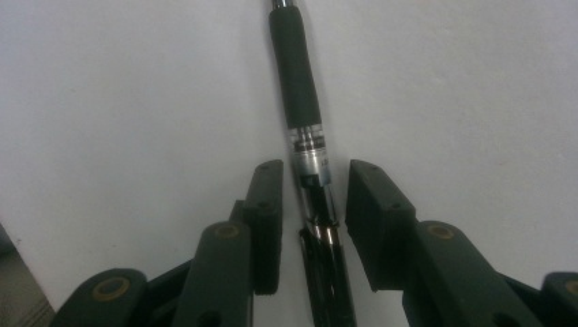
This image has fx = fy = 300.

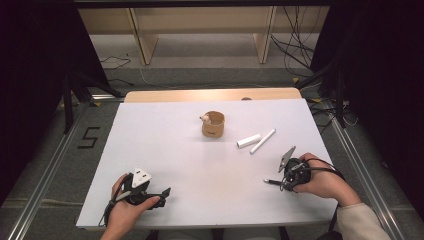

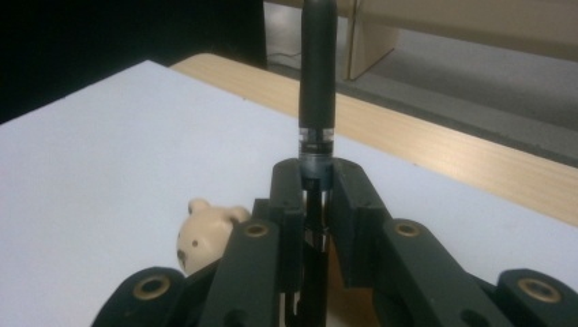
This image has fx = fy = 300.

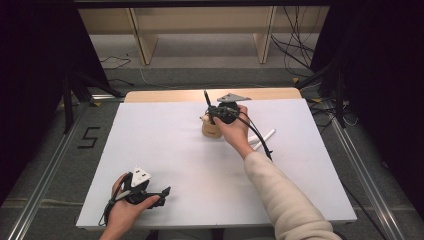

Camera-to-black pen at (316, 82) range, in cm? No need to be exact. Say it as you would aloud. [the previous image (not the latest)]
Nine centimetres
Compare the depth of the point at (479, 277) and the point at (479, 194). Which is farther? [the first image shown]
The point at (479, 194)
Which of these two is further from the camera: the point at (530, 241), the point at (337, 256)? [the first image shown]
The point at (530, 241)
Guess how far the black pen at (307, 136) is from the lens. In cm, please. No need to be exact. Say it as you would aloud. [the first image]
Ten centimetres
